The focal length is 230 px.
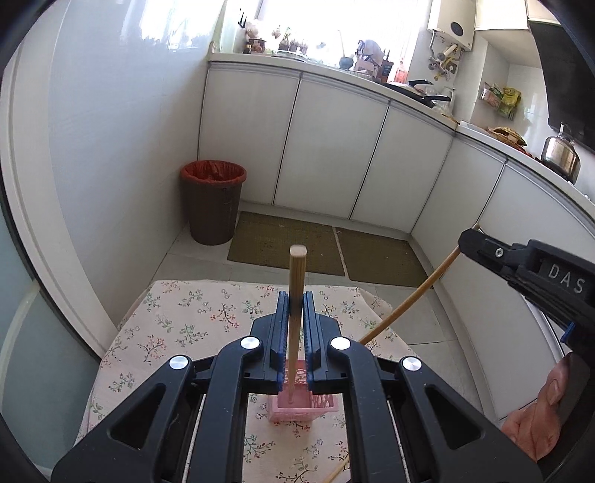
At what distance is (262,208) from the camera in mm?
1145

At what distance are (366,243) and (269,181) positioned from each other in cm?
59.6

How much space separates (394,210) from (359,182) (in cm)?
26.5

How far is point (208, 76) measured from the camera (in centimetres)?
72.2

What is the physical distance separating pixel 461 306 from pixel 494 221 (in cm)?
37.8

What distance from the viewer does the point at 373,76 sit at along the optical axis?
3.502ft

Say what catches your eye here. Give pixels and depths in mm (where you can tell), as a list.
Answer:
- pink perforated holder (298, 409): 207 mm
- wooden chopstick (296, 275)
- floral tablecloth (186, 327): 351 mm
- red liner (214, 171): 915 mm

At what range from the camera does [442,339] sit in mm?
750

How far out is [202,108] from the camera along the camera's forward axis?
2.657ft

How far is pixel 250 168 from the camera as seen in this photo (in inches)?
39.30

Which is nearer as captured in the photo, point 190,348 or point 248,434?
point 248,434

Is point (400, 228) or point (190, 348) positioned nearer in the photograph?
point (190, 348)

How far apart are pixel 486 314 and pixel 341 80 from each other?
42.59 inches

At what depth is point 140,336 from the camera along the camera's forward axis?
0.30 m

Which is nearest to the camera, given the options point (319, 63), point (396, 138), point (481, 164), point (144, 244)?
point (144, 244)

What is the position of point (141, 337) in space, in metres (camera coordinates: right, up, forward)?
(-0.269, -0.164, 0.305)

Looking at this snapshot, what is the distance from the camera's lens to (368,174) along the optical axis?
3.359 ft

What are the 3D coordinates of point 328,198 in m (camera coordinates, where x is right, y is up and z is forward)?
(0.154, 0.219, 1.106)
